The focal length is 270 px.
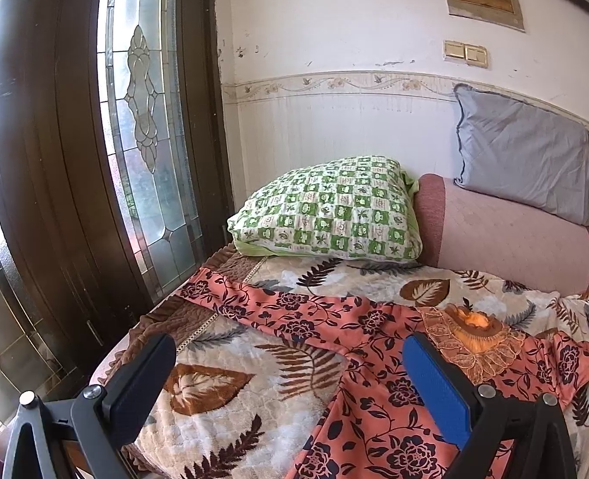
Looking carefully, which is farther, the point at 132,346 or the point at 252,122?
the point at 252,122

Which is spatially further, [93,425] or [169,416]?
[169,416]

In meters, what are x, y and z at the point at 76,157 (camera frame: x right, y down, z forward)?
(-0.647, -0.259, 0.571)

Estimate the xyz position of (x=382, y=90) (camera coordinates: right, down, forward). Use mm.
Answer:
(335, -570, 862)

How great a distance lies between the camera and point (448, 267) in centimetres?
70.4

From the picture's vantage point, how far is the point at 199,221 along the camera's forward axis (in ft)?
3.740

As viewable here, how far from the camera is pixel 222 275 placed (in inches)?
25.70

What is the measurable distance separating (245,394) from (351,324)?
241 millimetres

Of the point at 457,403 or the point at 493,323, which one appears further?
the point at 493,323

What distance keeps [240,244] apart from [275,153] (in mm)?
622

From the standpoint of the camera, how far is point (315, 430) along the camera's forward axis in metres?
0.290

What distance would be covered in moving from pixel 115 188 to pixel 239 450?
840mm

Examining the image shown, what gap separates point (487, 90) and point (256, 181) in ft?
3.692

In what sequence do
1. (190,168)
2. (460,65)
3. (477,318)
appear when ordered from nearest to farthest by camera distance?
1. (477,318)
2. (460,65)
3. (190,168)

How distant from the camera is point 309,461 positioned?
0.256 meters

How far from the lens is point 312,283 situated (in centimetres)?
64.6

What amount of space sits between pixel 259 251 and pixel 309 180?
0.252 m

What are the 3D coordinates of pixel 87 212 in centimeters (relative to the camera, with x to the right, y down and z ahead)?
(-64.0, -9.7, 64.4)

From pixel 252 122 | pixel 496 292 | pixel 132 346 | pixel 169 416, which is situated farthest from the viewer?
pixel 252 122

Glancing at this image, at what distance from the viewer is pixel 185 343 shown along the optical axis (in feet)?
1.510

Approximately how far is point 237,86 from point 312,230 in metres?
0.895

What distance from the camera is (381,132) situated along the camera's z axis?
0.936m

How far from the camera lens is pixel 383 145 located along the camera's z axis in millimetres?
954
